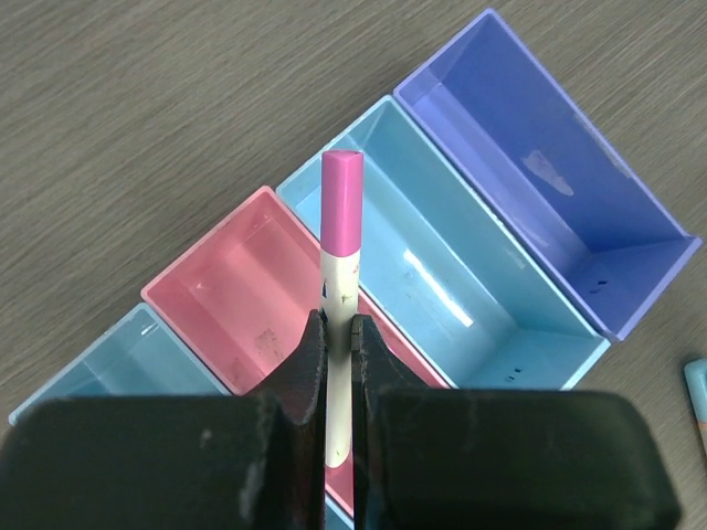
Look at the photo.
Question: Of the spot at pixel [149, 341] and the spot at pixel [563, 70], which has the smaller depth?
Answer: the spot at pixel [149, 341]

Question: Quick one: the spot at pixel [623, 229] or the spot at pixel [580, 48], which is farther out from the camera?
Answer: the spot at pixel [580, 48]

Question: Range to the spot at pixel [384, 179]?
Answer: ~27.5 centimetres

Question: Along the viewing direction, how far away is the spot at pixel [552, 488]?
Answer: ~3.1 centimetres

